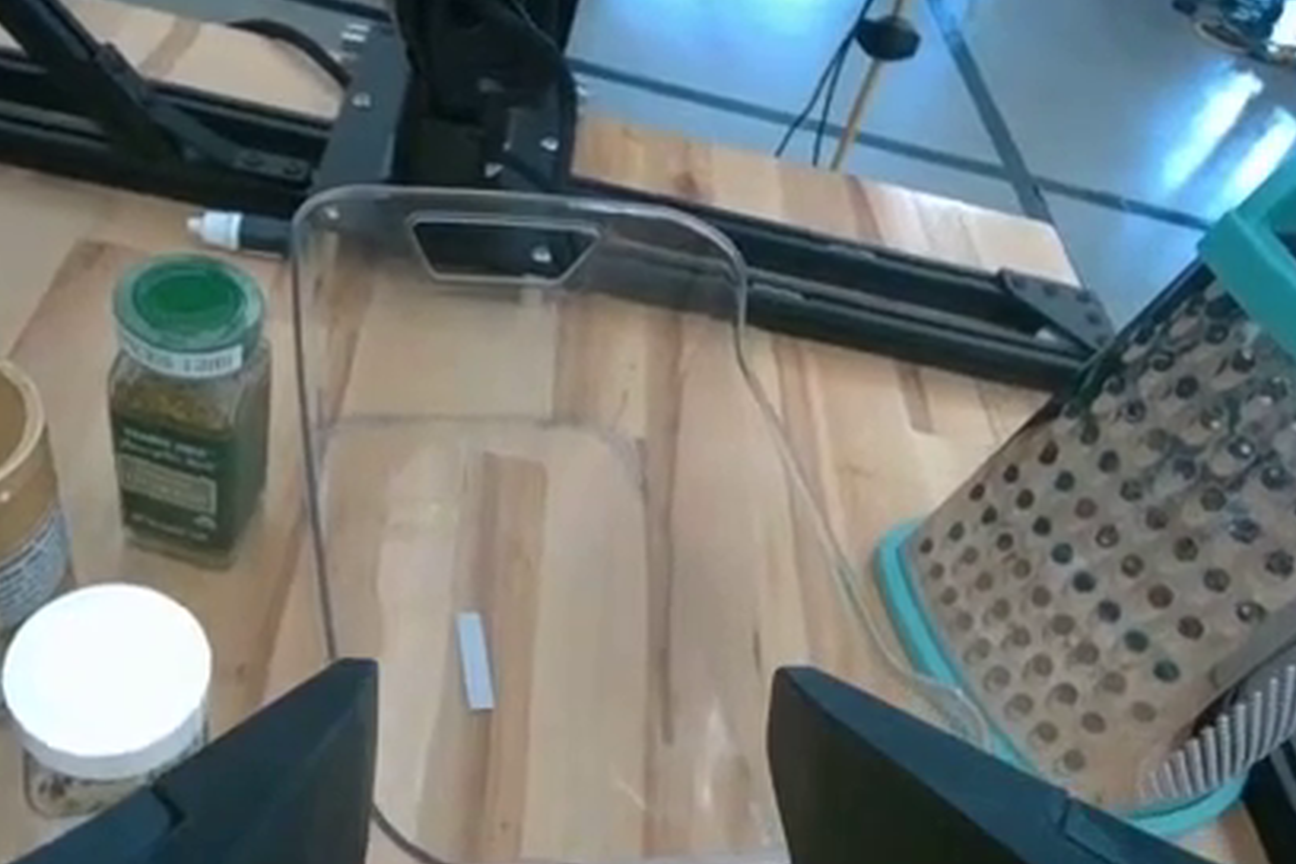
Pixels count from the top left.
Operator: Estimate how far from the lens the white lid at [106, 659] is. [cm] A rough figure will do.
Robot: 23
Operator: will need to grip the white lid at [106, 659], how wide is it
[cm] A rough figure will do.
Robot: 4
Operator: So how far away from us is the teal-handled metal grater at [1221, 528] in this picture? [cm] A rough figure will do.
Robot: 32
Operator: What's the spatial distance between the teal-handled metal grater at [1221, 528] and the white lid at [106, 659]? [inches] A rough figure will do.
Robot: 13
